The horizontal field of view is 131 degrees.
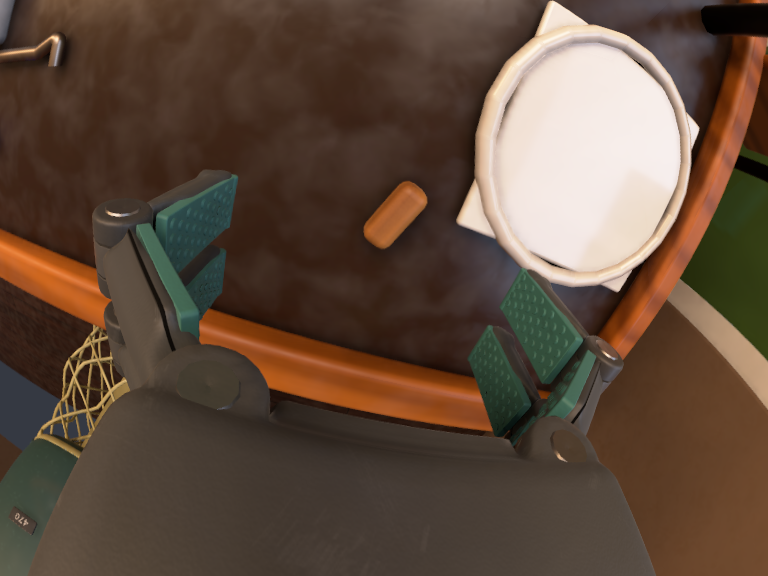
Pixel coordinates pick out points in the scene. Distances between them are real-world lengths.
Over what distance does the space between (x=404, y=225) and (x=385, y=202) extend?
0.88 inches

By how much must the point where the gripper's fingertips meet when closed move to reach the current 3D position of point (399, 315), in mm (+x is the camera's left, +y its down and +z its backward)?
(-20, 29, -182)

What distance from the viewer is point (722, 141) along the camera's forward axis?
18.7 cm

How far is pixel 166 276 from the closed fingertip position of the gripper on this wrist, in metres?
0.085

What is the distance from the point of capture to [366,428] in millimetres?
44

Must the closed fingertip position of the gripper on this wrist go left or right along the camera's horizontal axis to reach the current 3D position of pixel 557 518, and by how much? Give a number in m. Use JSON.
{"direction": "right", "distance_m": 0.028}

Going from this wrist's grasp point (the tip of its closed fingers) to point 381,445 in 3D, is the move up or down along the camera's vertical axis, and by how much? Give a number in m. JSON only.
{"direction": "down", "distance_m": 0.024}

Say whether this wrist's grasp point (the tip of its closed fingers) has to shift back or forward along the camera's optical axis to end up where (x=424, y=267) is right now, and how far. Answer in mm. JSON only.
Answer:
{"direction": "forward", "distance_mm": 157}

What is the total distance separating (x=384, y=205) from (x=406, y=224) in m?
0.021

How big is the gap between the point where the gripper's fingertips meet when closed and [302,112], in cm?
16.2

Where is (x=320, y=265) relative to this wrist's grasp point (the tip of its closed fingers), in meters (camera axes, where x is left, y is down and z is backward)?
(0.048, -0.016, -0.154)

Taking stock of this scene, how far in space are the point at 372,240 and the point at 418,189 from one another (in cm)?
5.1

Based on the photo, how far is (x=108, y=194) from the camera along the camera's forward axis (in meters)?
0.235

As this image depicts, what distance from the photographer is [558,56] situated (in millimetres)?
183

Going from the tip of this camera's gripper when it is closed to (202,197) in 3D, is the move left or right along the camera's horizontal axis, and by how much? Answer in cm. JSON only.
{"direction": "left", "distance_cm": 4.5}

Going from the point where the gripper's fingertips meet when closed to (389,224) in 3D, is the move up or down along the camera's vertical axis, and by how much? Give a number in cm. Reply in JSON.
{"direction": "up", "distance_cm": 4.2}

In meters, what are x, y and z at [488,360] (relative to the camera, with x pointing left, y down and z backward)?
(-0.043, 0.030, -0.134)

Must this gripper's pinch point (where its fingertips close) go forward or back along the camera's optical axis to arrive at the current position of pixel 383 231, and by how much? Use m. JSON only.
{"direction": "forward", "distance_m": 0.114}

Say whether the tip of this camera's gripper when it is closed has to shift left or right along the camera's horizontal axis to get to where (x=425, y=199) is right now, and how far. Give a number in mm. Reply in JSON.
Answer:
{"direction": "right", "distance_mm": 36}

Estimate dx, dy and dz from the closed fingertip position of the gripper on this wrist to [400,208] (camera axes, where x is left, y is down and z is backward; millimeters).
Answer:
(-18, -53, -106)
